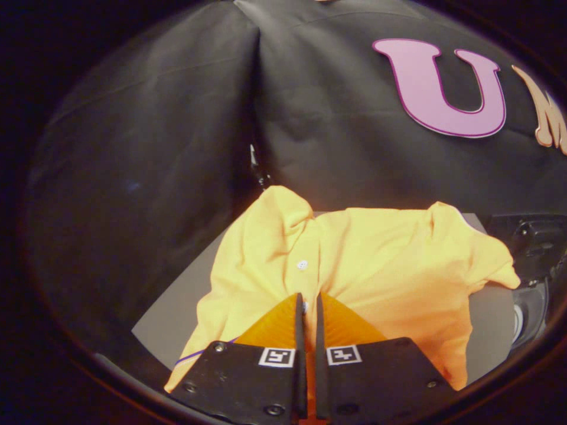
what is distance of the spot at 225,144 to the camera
14 in
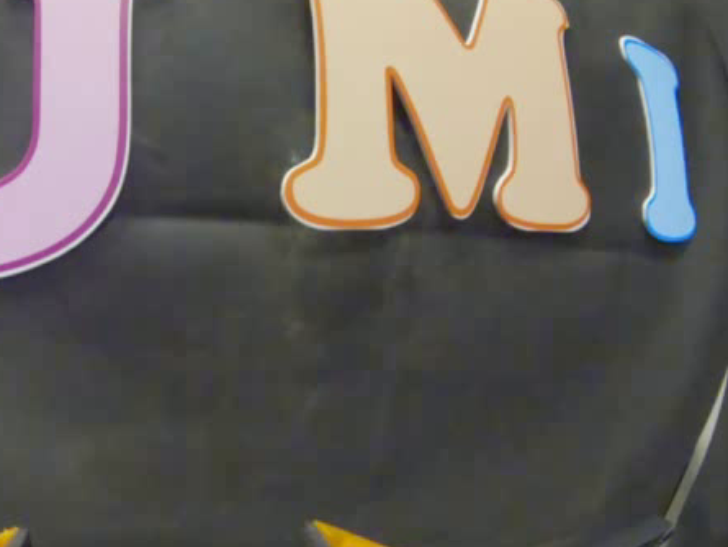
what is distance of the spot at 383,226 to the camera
16 in
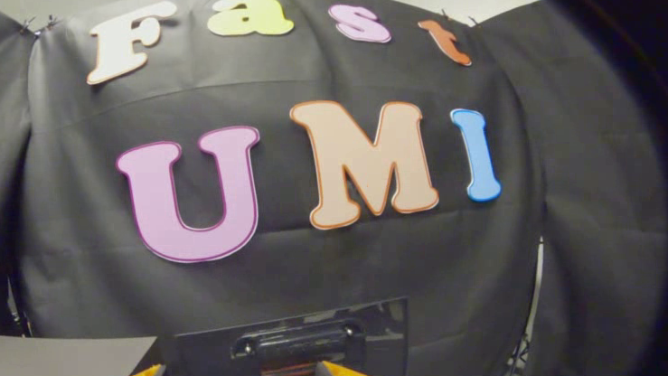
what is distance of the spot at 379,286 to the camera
25 in
